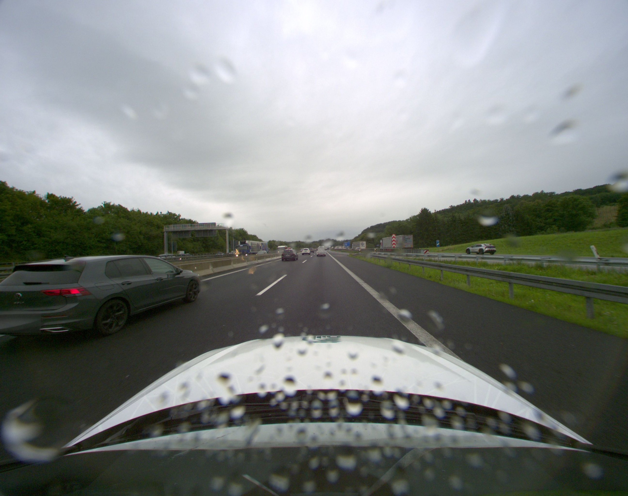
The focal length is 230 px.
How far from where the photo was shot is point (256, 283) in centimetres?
1040

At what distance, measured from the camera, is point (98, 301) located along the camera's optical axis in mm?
4035

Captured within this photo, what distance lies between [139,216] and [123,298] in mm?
68338

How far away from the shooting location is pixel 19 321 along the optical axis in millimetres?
3057

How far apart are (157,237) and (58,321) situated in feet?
226

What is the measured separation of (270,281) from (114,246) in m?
54.5

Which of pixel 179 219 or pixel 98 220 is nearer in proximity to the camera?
pixel 98 220

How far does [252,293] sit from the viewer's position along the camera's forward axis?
26.8ft

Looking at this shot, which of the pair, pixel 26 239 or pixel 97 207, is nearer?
pixel 26 239

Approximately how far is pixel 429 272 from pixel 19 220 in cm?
5721

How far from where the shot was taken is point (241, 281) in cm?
1132

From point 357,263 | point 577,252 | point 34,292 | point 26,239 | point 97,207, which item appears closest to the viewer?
point 34,292

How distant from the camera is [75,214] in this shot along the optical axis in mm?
44637

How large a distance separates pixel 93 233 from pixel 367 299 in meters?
63.7

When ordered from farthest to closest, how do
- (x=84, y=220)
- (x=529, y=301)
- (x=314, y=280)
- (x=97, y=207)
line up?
(x=97, y=207)
(x=84, y=220)
(x=314, y=280)
(x=529, y=301)

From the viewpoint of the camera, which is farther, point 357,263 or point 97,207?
point 97,207

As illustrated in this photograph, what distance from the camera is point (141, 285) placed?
5.03 metres

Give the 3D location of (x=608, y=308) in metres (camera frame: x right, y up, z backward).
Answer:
(6.96, -1.46, -5.63)

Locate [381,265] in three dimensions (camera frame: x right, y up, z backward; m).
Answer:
(5.38, -1.57, -20.05)

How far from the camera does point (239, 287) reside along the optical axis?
9572 mm

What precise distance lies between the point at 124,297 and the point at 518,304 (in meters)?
9.23

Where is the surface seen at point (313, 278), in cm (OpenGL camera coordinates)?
(-26, -162, -1189)

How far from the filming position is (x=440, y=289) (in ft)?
27.4
